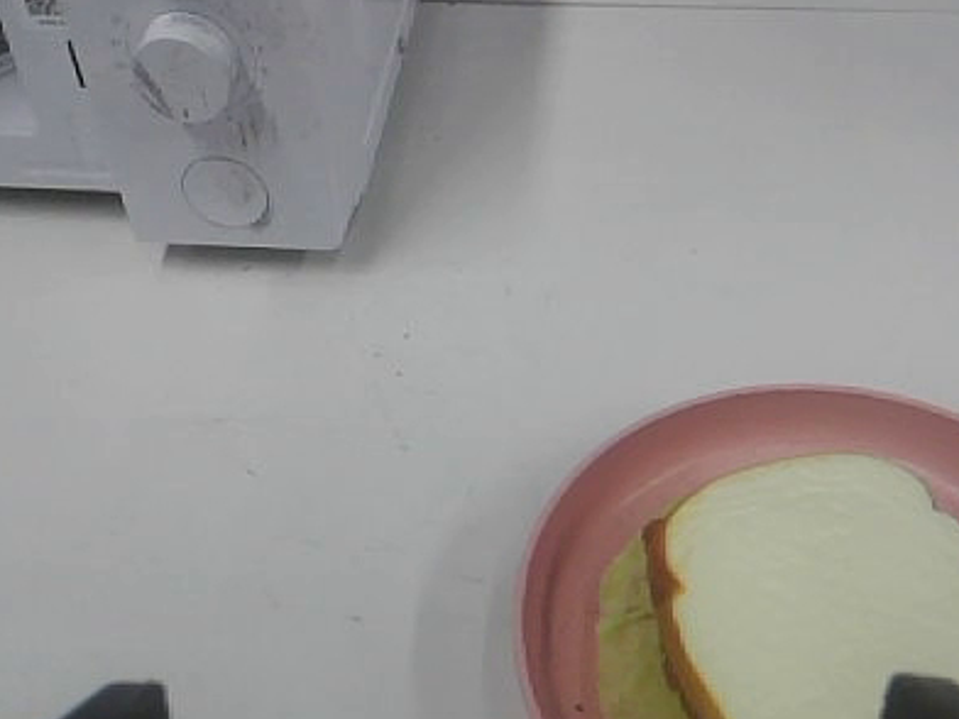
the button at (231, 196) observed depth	51.4cm.
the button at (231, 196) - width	3.6cm.
